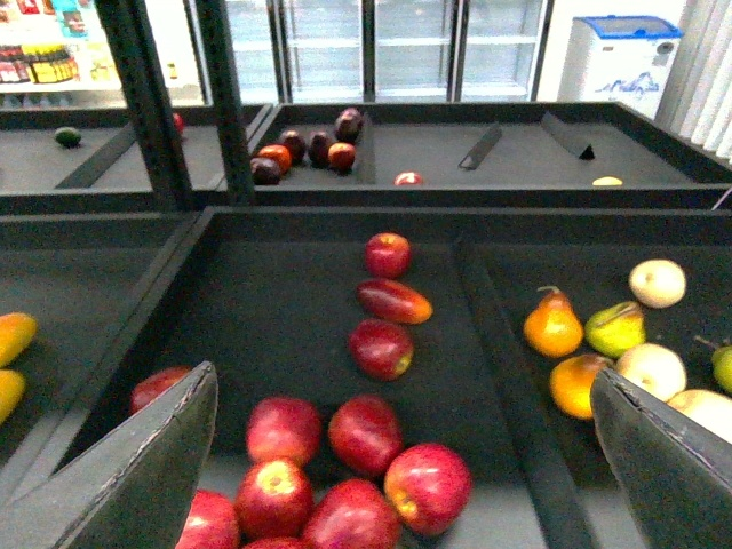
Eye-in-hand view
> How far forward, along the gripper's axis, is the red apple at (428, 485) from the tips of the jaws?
About 20.3 centimeters.
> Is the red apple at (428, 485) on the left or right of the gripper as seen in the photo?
Right.
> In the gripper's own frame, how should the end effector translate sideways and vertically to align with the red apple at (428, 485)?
5.1 centimeters right, then 32.0 centimeters down.
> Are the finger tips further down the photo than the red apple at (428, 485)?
No.
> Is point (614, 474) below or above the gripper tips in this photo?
Below.
